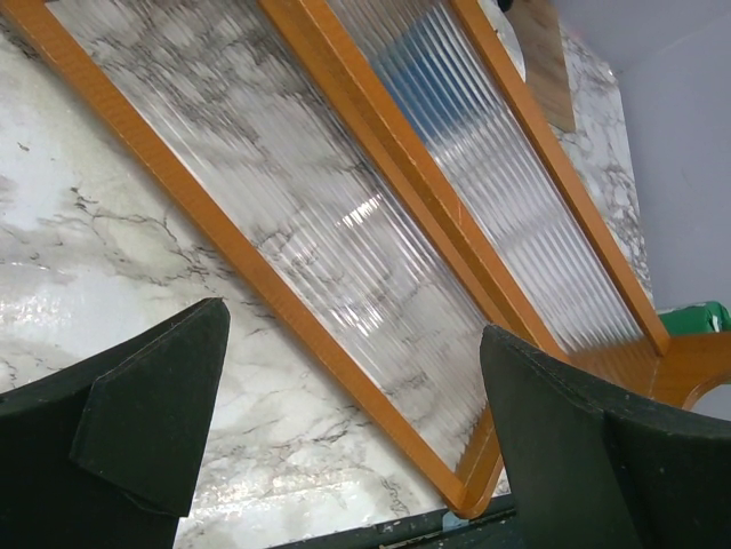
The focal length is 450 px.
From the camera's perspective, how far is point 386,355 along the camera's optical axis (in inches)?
15.30

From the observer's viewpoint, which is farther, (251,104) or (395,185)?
(395,185)

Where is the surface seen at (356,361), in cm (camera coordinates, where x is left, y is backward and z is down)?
(1.0, -36.8, 6.7)

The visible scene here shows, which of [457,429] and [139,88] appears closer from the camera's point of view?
[139,88]

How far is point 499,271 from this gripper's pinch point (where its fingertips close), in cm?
13.0

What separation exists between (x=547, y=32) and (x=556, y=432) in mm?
775

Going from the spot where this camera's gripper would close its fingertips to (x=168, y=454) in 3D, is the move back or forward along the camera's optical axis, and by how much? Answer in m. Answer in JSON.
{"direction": "back", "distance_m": 0.042}

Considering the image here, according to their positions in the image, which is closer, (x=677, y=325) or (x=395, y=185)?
(x=395, y=185)

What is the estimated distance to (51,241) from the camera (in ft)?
0.838

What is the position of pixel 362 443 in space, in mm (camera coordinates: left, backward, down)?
(5, -358, 130)

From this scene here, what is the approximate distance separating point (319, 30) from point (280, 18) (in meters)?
0.200

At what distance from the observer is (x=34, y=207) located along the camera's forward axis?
254mm

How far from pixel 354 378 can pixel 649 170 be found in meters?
0.794

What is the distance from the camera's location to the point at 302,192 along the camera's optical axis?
0.367 m

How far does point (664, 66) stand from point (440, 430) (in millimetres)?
855

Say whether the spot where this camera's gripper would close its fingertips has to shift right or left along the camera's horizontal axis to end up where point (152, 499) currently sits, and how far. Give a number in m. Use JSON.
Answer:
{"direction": "left", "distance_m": 0.042}

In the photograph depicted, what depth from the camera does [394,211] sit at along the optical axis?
0.425 m

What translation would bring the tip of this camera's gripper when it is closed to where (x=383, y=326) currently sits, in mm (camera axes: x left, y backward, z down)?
(-19, -244, 22)

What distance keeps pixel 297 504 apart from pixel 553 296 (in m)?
0.232

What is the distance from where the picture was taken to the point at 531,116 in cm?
30.0

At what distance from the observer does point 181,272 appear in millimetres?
297

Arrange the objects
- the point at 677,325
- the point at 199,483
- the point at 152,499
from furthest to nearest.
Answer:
the point at 677,325
the point at 199,483
the point at 152,499

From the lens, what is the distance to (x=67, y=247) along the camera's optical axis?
0.260 m

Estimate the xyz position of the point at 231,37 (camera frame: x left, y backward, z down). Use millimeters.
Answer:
(109, -353, -193)

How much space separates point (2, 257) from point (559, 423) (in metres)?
0.284

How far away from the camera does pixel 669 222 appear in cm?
80.1

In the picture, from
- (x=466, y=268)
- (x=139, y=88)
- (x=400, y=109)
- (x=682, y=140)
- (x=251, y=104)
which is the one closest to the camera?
(x=400, y=109)
